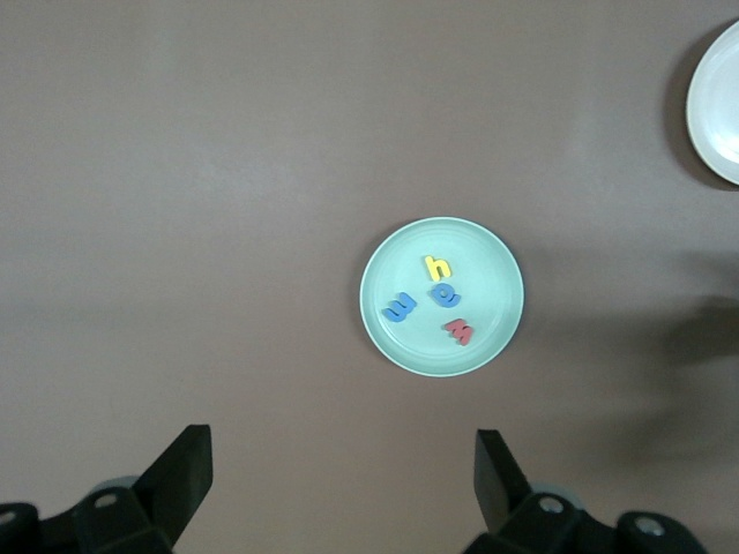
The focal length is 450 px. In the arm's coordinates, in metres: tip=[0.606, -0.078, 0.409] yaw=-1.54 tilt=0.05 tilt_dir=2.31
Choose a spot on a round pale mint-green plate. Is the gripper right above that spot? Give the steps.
Round pale mint-green plate: pixel (486, 279)
Spot straight below the gripper: (377, 292)
Gap right in the image ≈ 0.138 m
Gap up in the image ≈ 0.014 m
Image right, in the arm's axes = (cos(yaw), sin(yaw)) = (cos(-1.54), sin(-1.54)) = (0.031, -1.000)
Image up, in the arm's axes = (-sin(yaw), cos(yaw)) = (1.000, 0.031)
Move = gap right × image right + gap up × image up = 0.138 × (0.031, -1.000) + 0.014 × (1.000, 0.031) = (0.018, -0.138) m
Goal = tip + move = (0.606, -0.078) + (0.018, -0.138) = (0.624, -0.216) m
Length of the move = √(0.018² + (-0.138)²) = 0.139 m
Lined up (within 0.02 m)? 0.139 ≥ 0.02, so no
